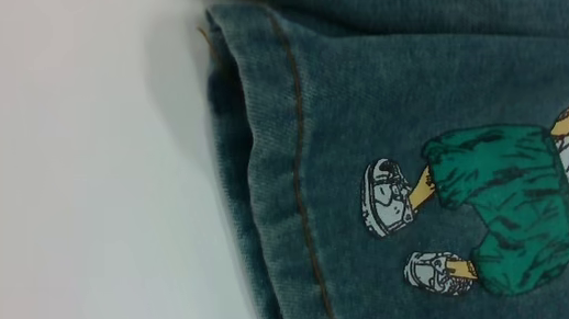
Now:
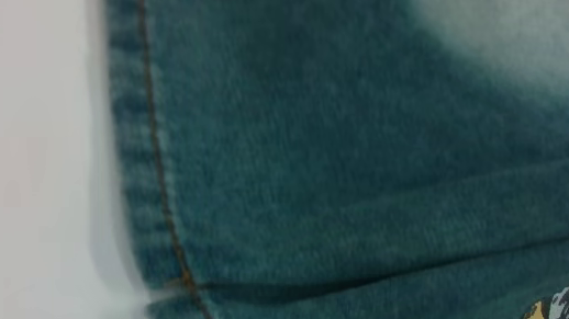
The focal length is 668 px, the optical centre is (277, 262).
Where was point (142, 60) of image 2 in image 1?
out of view
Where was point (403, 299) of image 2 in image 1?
[465, 57]
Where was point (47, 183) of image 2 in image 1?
out of view
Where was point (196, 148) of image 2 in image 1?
out of view
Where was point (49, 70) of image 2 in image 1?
out of view
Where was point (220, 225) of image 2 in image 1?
out of view
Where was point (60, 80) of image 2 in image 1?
out of view
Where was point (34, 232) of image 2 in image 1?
out of view
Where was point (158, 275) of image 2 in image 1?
out of view
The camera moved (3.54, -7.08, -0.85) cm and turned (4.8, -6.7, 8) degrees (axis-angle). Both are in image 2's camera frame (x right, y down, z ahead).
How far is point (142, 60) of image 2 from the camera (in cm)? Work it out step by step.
In image 1: out of view, so can't triangulate
Estimated depth ≈ 24.0 cm
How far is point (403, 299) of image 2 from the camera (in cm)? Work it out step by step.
In image 1: (465, 57)
Lens distortion: small
With the camera's turn undone = (465, 57) rotated by (-4.8, 6.7, -8) degrees = (519, 80)
Disparity in y = 80 - 299 = -219 px
Pixels from centre = 80 - 262 = -182 px
Depth = (focal length · move down - pixels from centre · move ahead) / disparity = (668 · (-7.08) - (-182) · (-0.85)) / (-219) = (-4729.44 - 154.7) / (-219) = -4884.14 / (-219) = 22.3 cm
